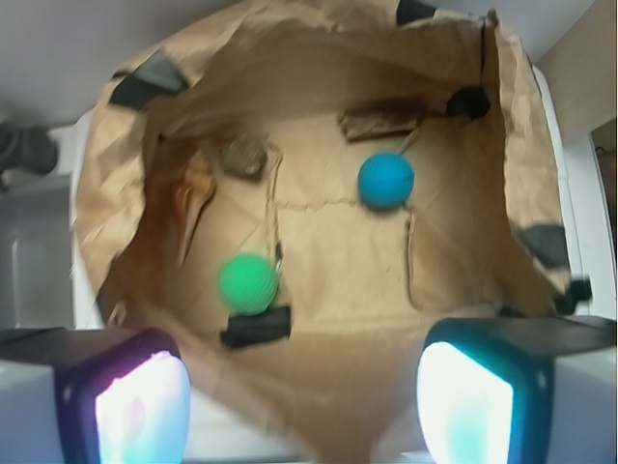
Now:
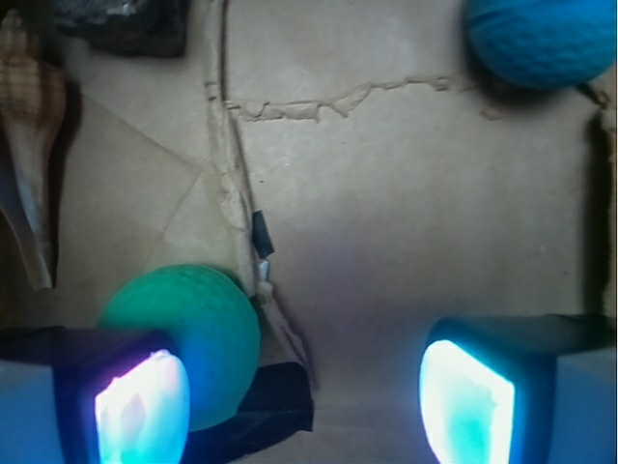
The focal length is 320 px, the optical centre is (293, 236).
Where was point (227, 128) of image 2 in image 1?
[273, 209]
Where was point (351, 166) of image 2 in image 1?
[316, 229]
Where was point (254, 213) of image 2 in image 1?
[278, 242]
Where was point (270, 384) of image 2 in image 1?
[274, 314]
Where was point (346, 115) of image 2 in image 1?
[315, 211]
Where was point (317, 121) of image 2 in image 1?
[305, 212]
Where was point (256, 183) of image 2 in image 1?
[280, 231]
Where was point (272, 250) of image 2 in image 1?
[282, 257]
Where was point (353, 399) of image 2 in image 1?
[309, 326]
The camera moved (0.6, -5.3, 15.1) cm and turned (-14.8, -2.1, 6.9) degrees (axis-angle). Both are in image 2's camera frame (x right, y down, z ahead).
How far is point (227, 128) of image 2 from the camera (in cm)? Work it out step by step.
Match in image 1: (273, 209)
Lens distortion: small
With the camera's turn undone = (273, 209) rotated by (14.8, 2.1, -6.9) degrees = (276, 124)
Parallax in x = 276 - 227 = 49 px
Pixels from centre = 276 - 293 = -17 px
Depth = (focal length × move right - pixels from centre × move ahead) / parallax = (320 × 0.6 - (-17) × 15.1) / 49 = (192 - (-256.7)) / 49 = 448.7 / 49 = 9.2 cm
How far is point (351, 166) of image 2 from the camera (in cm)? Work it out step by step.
Match in image 1: (316, 229)
Lens distortion: small
With the camera's turn undone = (316, 229) rotated by (14.8, 2.1, -6.9) degrees = (323, 140)
Parallax in x = 323 - 351 = -28 px
Pixels from centre = 323 - 293 = 30 px
Depth = (focal length × move right - pixels from centre × move ahead) / parallax = (320 × 0.6 - 30 × 15.1) / (-28) = (192 - 453) / (-28) = -261 / (-28) = 9.3 cm
